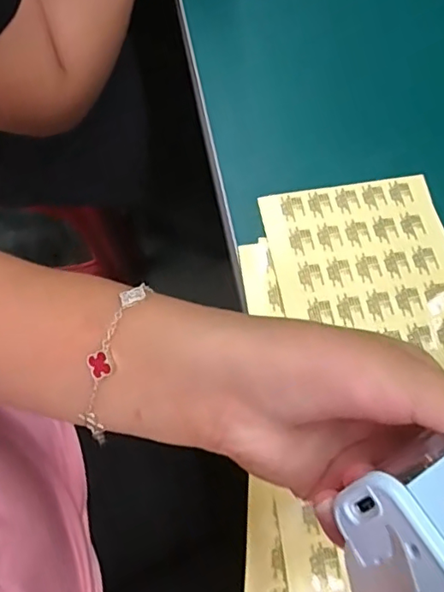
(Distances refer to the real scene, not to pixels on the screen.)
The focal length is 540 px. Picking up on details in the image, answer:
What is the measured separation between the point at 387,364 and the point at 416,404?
14mm

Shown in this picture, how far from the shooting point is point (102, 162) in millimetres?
533

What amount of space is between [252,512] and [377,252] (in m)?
0.155

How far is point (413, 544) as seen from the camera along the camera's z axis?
0.160 meters

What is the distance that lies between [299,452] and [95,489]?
0.821ft

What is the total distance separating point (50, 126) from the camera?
380mm

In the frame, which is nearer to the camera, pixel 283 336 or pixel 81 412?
pixel 283 336

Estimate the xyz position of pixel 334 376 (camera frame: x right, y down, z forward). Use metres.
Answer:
(0.036, 0.025, 0.183)

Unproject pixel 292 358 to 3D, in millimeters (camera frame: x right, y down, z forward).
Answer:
(23, 20, 188)

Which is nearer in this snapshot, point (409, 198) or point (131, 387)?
point (131, 387)

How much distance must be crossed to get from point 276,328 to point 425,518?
0.228 ft

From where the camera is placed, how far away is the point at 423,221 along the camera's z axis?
0.329 meters

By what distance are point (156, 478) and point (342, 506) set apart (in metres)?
0.265

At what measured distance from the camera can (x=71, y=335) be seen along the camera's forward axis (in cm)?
21.0

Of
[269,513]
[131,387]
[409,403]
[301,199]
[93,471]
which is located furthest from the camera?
[93,471]

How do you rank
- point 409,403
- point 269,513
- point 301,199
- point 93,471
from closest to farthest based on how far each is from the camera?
1. point 409,403
2. point 269,513
3. point 301,199
4. point 93,471

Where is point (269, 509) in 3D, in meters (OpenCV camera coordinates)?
(0.023, 0.103, 0.286)

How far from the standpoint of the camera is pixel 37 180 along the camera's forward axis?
521mm

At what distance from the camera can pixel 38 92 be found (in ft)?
1.093

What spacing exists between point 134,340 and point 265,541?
0.140m

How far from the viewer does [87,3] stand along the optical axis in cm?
34.0

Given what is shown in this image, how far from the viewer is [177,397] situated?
199 millimetres

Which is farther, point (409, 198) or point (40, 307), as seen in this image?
point (409, 198)
